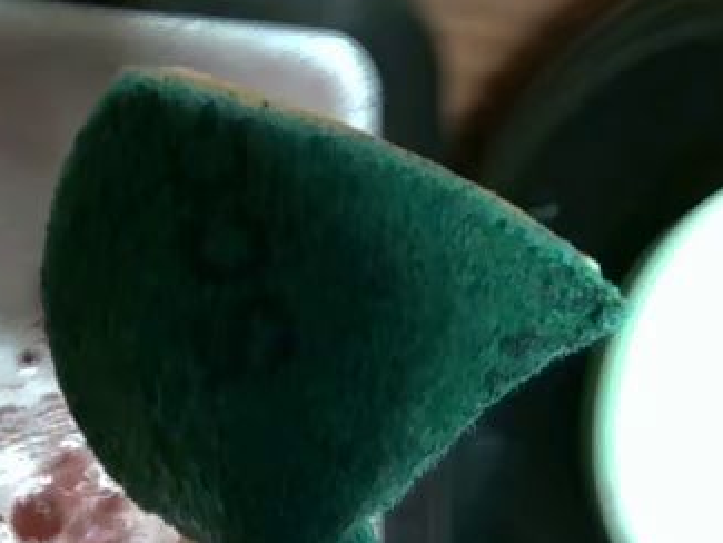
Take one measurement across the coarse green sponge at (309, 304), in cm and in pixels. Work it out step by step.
Real span: about 5.1 cm
Endpoints: (189, 538), (392, 144)
Span in pixels = sqrt((392 - 189)^2 + (538 - 144)^2) = 443 px
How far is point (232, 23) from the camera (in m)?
0.209
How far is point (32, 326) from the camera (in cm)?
19.6
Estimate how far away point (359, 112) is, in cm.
22.6
